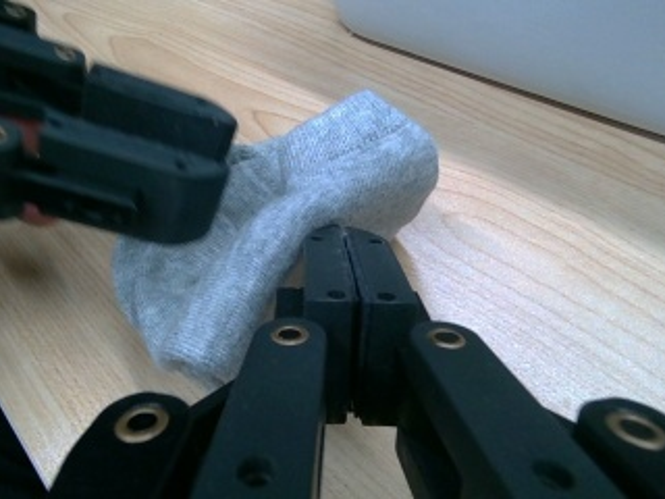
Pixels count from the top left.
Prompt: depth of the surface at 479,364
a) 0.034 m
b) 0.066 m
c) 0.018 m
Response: b) 0.066 m

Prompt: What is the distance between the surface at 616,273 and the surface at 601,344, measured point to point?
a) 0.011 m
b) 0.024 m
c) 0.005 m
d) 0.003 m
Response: b) 0.024 m

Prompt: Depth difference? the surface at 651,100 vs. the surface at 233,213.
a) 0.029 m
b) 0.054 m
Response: b) 0.054 m

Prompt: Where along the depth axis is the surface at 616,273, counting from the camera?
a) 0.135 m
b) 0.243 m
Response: a) 0.135 m

